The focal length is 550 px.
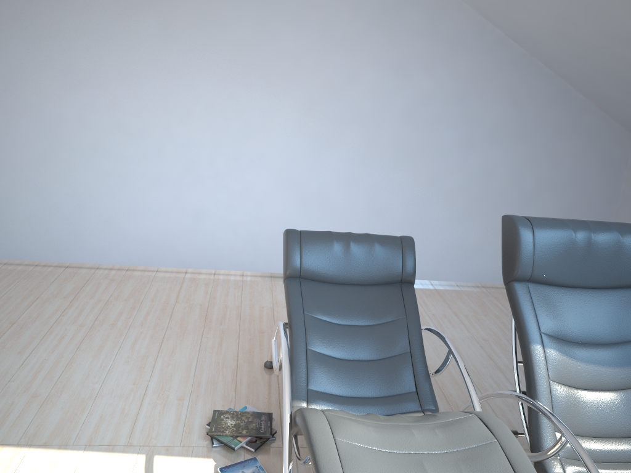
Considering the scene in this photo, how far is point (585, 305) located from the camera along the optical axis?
248cm

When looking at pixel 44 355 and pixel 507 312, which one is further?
pixel 507 312

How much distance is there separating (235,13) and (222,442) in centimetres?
315

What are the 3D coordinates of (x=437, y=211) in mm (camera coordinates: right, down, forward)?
(1088, -223, 4883)

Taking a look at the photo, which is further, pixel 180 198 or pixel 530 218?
pixel 180 198

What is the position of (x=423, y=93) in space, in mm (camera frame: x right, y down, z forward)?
(902, -1195, 4557)

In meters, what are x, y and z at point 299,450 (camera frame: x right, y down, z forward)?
(-0.07, 0.86, 2.20)

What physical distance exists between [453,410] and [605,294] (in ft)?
3.67

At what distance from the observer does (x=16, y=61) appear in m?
4.17

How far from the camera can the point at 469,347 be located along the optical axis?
395 cm

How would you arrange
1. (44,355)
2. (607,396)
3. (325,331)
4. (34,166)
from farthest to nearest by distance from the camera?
(34,166), (44,355), (325,331), (607,396)

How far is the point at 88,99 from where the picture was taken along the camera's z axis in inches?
169

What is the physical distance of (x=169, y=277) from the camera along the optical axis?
468cm

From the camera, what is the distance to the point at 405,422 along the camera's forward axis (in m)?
1.93

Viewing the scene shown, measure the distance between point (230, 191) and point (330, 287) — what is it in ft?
6.54

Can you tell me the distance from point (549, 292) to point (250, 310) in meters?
2.34

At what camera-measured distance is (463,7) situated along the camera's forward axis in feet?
14.4

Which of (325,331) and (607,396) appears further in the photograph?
(325,331)

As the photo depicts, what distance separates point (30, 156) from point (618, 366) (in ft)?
14.1

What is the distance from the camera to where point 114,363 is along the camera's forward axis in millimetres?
3305

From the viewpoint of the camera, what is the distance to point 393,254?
3015 mm

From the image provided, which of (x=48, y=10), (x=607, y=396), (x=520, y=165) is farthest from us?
(x=520, y=165)

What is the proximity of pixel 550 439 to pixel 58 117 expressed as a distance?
13.3ft
